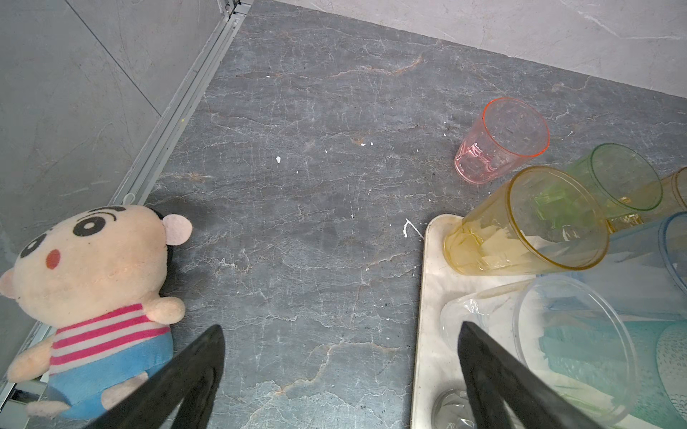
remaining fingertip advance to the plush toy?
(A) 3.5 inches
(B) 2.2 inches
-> (A)
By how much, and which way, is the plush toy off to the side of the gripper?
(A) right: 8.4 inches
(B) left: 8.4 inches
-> (B)
